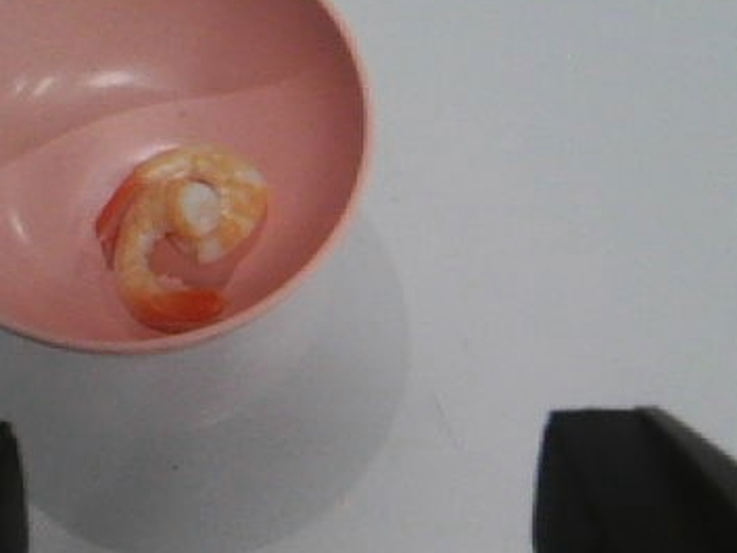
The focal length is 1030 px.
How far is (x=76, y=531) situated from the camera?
0.296 m

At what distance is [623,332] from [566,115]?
0.078 meters

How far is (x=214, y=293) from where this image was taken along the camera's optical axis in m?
0.298

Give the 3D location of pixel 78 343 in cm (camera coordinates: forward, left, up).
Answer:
(25.1, 7.2, -1.7)

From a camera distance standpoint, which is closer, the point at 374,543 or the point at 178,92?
the point at 374,543

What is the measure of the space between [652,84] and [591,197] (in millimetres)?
51

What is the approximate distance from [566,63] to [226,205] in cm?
13.9

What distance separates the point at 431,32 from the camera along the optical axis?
36.7 centimetres

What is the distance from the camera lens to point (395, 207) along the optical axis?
1.124ft

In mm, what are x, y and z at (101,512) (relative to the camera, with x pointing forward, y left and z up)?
(299, 78, -69)

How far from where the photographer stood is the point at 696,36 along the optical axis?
0.381 metres

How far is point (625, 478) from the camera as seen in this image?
0.327 feet

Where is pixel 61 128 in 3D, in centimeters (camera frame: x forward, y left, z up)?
(32.3, 9.9, 4.8)

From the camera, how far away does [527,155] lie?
35.6cm

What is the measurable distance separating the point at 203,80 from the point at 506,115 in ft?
0.347

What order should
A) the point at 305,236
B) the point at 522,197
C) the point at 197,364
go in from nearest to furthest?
the point at 305,236, the point at 197,364, the point at 522,197

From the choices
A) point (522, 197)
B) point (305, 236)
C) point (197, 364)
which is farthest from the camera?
point (522, 197)

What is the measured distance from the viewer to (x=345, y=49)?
29.6cm

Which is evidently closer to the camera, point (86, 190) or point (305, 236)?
point (305, 236)

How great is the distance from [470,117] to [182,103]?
0.099m

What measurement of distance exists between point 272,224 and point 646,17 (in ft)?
0.538

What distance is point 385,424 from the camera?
1.047 feet
